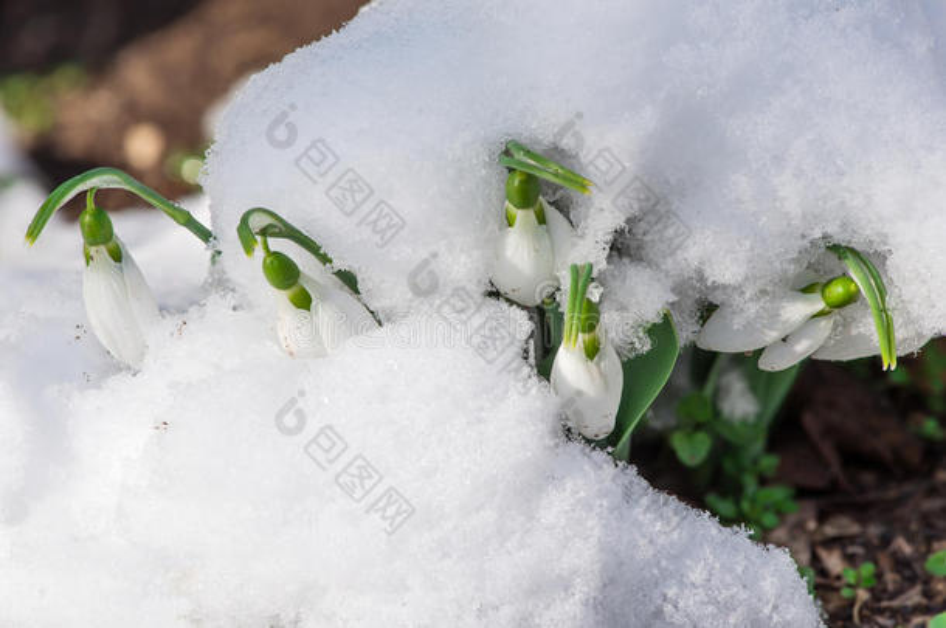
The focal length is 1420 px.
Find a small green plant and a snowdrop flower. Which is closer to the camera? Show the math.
Small green plant: pixel (692, 430), depth: about 32.8 cm
Snowdrop flower: pixel (113, 261), depth: about 27.1 cm
Compare the depths: 27.1 < 32.8
Answer: snowdrop flower
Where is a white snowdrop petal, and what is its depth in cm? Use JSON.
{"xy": [759, 324], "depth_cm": 27.3}
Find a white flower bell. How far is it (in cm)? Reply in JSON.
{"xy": [586, 366], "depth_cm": 25.7}
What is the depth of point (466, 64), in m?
0.273
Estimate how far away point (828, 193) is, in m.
0.266
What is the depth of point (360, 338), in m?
0.266
